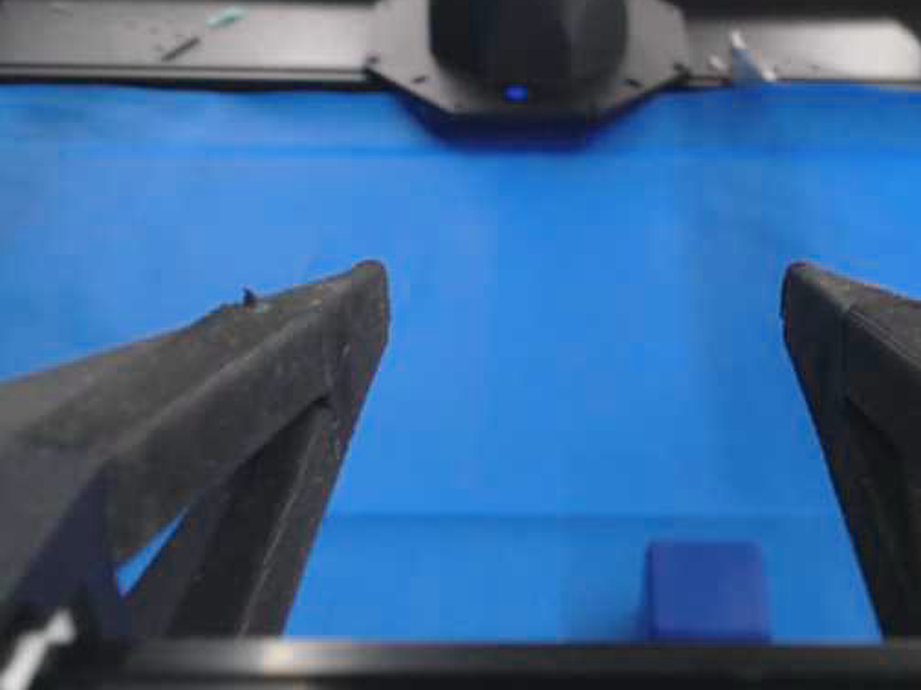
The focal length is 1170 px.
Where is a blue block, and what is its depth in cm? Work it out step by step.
Location: (705, 588)
Endpoints: (645, 592), (768, 592)
Size in the image = 768 - 645 = 123 px
Physical size: about 4.2 cm
Distance = focal length * physical size / size in the image = 1170 * 4.2 / 123 = 40.0 cm
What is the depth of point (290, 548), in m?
0.132
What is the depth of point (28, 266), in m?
0.584
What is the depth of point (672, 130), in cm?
69.4
